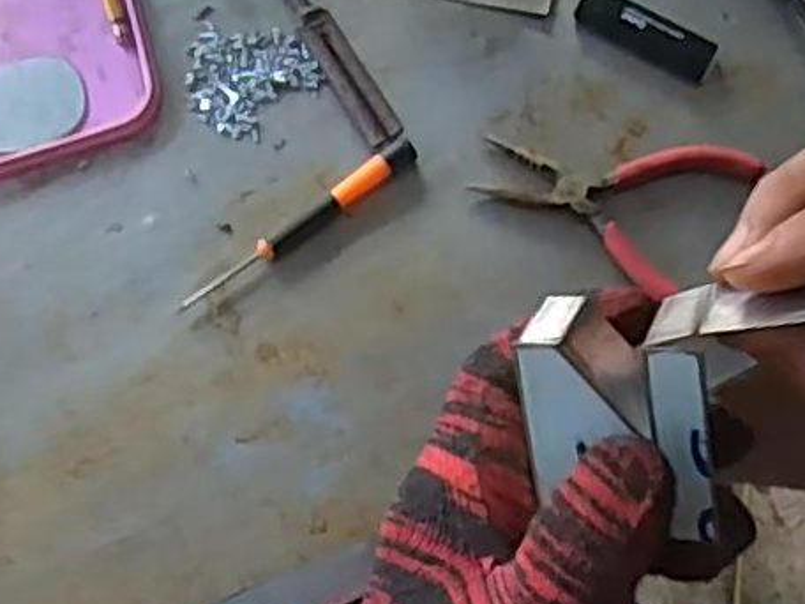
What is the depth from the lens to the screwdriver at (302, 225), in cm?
55.9
